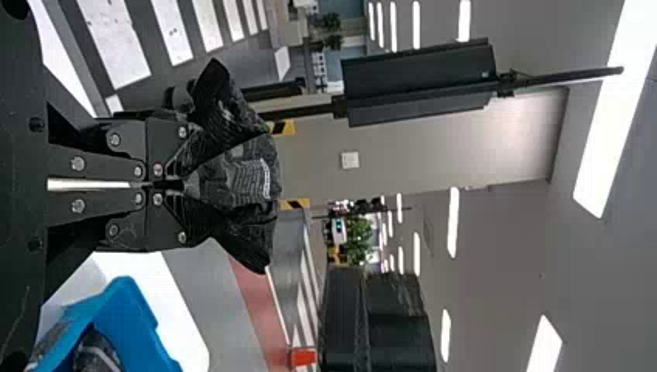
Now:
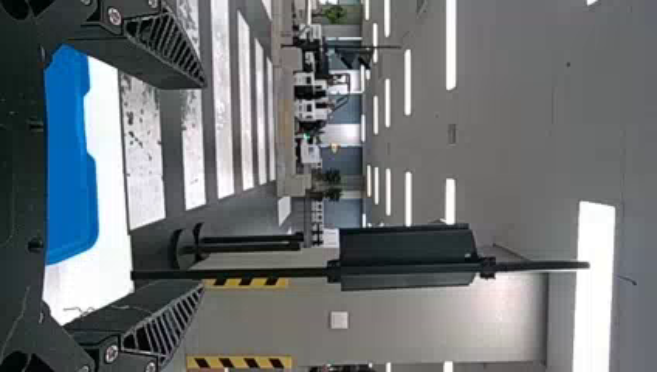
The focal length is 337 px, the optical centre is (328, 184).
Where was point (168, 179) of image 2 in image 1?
[140, 28]
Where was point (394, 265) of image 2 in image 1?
[404, 92]
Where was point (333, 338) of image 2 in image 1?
[346, 177]
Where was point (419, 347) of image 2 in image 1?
[429, 177]
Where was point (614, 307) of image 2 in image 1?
[637, 114]
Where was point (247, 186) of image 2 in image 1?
[236, 37]
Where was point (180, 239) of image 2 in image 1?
[174, 97]
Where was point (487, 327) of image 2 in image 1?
[497, 152]
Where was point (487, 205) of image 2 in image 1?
[507, 24]
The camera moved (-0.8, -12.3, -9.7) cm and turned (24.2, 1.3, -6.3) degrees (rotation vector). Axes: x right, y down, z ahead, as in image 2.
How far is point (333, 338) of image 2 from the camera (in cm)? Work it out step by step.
Same point in image 1: (346, 177)
Lens distortion: small
With the camera's turn undone = (346, 177) rotated by (-24.2, -1.3, 6.3) degrees = (332, 329)
Disparity in y = 329 - 338 = -9 px, too small to triangulate
Depth ≈ 247.6 cm
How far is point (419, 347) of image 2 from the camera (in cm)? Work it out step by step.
Same point in image 1: (429, 177)
Lens distortion: small
With the camera's turn undone = (429, 177) rotated by (-24.2, -1.3, 6.3) degrees = (421, 339)
Disparity in y = 339 - 347 = -8 px, too small to triangulate
Depth ≈ 248.0 cm
